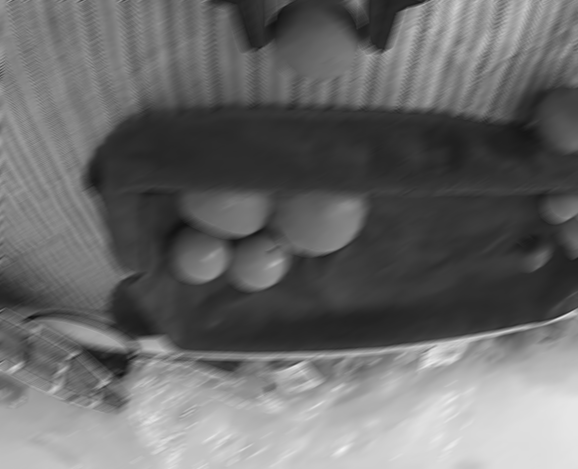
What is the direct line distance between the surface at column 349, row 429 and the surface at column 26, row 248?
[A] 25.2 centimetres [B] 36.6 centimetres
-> B
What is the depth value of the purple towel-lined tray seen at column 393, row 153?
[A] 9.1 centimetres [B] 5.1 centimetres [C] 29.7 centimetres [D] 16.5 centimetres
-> D
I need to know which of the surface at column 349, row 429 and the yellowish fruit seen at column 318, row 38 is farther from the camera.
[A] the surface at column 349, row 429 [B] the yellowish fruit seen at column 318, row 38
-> A
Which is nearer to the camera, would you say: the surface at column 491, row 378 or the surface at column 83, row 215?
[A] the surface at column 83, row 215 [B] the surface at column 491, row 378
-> A
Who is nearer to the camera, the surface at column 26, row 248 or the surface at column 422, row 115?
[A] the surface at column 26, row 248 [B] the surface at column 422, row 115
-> B
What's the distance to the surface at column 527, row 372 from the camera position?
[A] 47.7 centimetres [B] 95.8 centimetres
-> A
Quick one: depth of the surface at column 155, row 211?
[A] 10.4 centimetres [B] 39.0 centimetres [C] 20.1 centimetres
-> C
